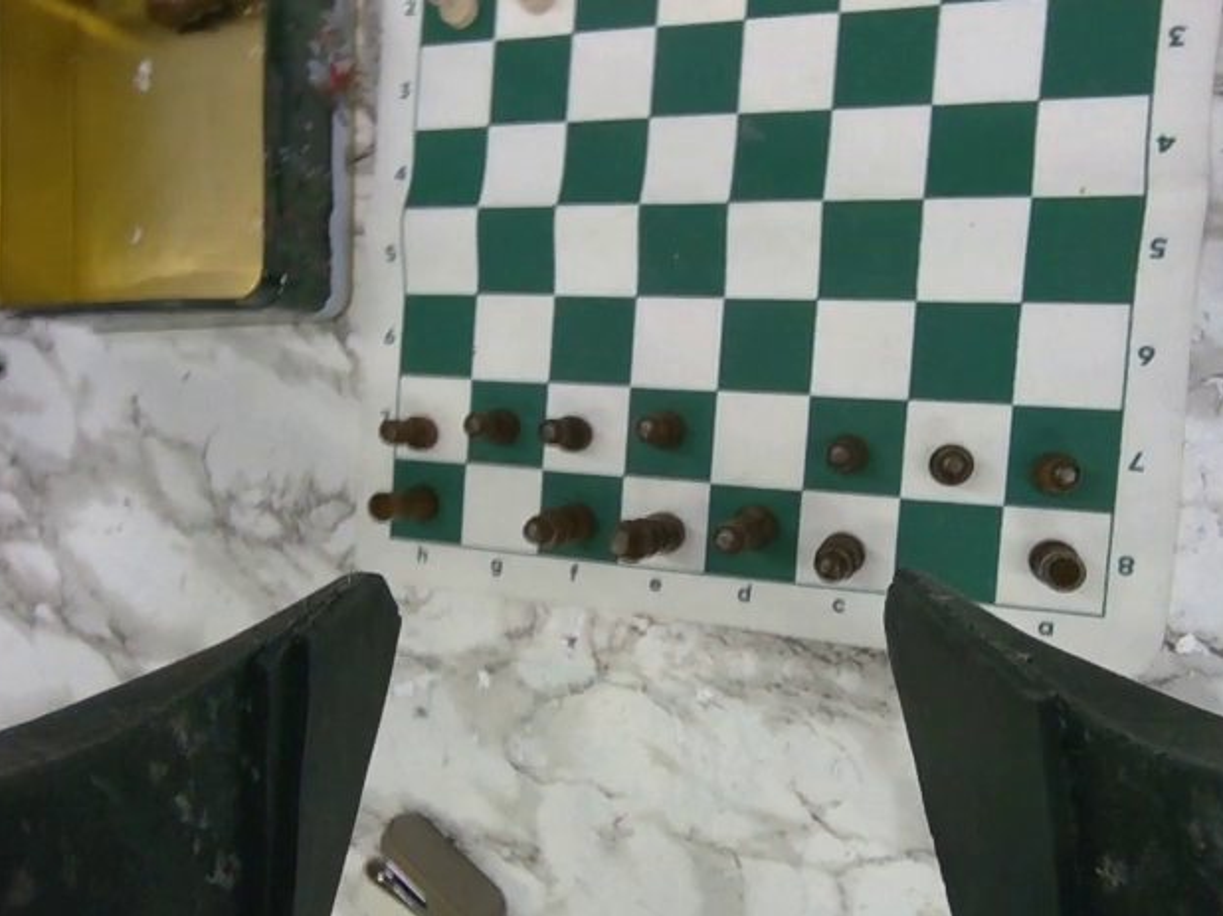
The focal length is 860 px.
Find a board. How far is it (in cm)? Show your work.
Location: (800, 222)
Edge pixels: (369, 266), (1187, 337)
Size in pixels = √((1187 - 369)² + (337 - 266)²) = 821 px
Real size ≈ 33.3 cm
Depth = focal length · real size / size in pixels = 860 · 33.3 / 821 = 34.9 cm
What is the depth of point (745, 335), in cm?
34.1
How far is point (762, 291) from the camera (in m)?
0.338
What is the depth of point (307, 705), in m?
0.113
